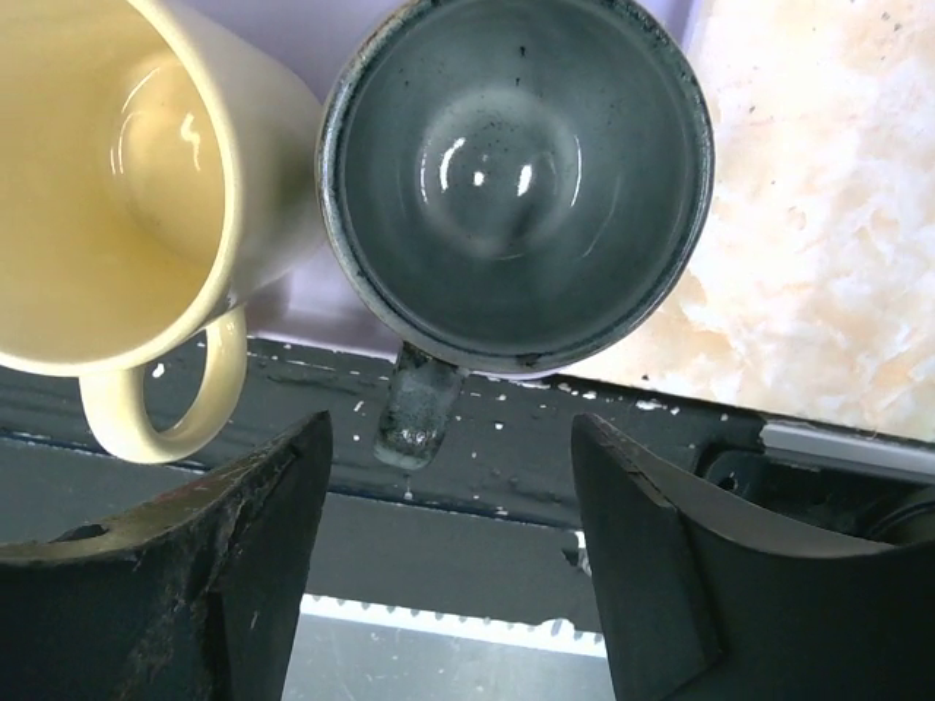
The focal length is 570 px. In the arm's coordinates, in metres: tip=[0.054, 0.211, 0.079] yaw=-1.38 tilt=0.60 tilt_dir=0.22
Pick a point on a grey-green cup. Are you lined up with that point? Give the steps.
Grey-green cup: pixel (517, 146)
Going straight down, the gripper lands at: (453, 432)
Gap right in the image ≈ 0.019 m
Gap up in the image ≈ 0.075 m
Image right, in the arm's axes = (cos(yaw), sin(yaw)) = (cos(-1.38), sin(-1.38)) = (0.190, -0.982)
Image up, in the arm's axes = (-sin(yaw), cos(yaw)) = (0.982, 0.190)
Move = gap right × image right + gap up × image up = 0.019 × (0.190, -0.982) + 0.075 × (0.982, 0.190) = (0.077, -0.004) m
Goal = tip + move = (0.054, 0.211) + (0.077, -0.004) = (0.131, 0.207) m
Length of the move = √(0.077² + (-0.004)²) = 0.077 m
Lined up (within 0.02 m)? 0.077 ≥ 0.02, so no
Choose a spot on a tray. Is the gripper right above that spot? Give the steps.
Tray: pixel (310, 307)
Going straight down, the gripper lands at: (453, 432)
Gap right in the image ≈ -0.055 m
Gap up in the image ≈ 0.020 m
Image right, in the arm's axes = (cos(yaw), sin(yaw)) = (cos(-1.38), sin(-1.38)) = (0.190, -0.982)
Image up, in the arm's axes = (-sin(yaw), cos(yaw)) = (0.982, 0.190)
Move = gap right × image right + gap up × image up = -0.055 × (0.190, -0.982) + 0.020 × (0.982, 0.190) = (0.009, 0.058) m
Goal = tip + move = (0.054, 0.211) + (0.009, 0.058) = (0.063, 0.269) m
Length of the move = √(0.009² + 0.058²) = 0.059 m
Lined up (within 0.02 m)? 0.059 ≥ 0.02, so no
